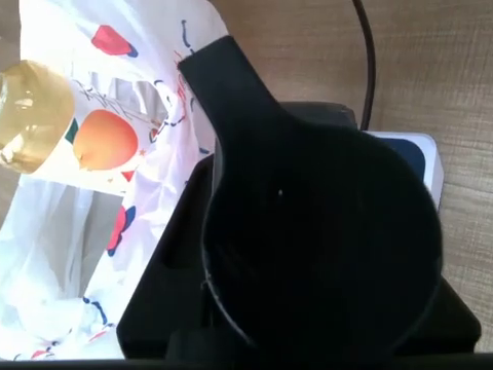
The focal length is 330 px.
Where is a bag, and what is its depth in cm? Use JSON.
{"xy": [116, 42], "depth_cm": 20.5}
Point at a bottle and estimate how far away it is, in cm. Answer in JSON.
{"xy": [62, 134], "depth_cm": 19.5}
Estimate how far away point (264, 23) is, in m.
0.30
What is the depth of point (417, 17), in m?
0.23
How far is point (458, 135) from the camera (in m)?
0.20
